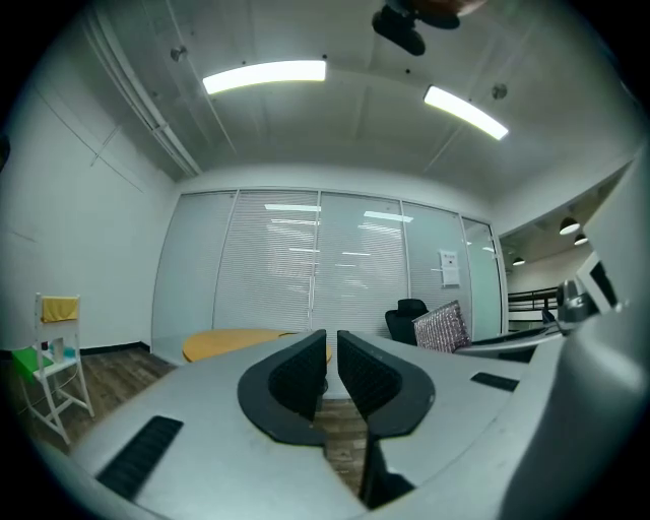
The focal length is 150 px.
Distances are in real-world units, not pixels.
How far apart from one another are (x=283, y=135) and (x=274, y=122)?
0.883 feet

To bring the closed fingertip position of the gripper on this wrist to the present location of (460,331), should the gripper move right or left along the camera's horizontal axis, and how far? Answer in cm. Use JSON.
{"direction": "right", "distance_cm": 12.1}

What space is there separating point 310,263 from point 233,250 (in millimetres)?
885

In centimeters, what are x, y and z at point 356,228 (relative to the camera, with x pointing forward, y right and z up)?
(172.6, 34.9, 35.6)

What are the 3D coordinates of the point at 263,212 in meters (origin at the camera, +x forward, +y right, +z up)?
(1.697, -0.745, 0.546)

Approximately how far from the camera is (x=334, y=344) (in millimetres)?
1417

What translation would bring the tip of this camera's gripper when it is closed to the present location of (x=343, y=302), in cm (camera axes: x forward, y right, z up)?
(141.3, 16.6, -38.8)

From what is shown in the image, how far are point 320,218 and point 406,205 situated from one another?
45.87 inches

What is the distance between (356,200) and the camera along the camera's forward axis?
181.6 cm

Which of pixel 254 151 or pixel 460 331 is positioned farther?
pixel 254 151

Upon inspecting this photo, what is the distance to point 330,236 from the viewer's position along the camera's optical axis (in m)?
1.681

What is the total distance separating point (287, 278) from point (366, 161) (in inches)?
75.85

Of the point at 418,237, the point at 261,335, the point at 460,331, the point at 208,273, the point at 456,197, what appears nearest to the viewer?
the point at 460,331

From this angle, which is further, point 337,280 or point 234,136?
point 234,136

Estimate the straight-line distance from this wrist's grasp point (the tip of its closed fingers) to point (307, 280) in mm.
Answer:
1466

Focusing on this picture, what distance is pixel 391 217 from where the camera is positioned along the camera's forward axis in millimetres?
1794

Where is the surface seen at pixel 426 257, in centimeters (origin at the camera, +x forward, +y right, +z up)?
(169.3, 121.8, 1.7)

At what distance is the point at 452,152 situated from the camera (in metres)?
2.036

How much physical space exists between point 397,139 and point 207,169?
10.063 ft

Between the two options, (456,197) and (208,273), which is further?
(456,197)

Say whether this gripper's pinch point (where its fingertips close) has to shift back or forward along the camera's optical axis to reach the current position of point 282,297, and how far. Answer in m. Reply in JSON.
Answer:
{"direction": "forward", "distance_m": 1.384}

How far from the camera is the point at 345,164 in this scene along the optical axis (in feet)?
6.345

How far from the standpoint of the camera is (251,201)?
5.654 ft

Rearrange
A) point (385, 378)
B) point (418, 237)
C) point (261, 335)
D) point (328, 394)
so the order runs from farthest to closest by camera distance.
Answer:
1. point (418, 237)
2. point (328, 394)
3. point (261, 335)
4. point (385, 378)

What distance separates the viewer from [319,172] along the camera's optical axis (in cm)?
186.7

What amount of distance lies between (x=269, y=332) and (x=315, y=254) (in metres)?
0.889

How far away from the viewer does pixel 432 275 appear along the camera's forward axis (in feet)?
5.393
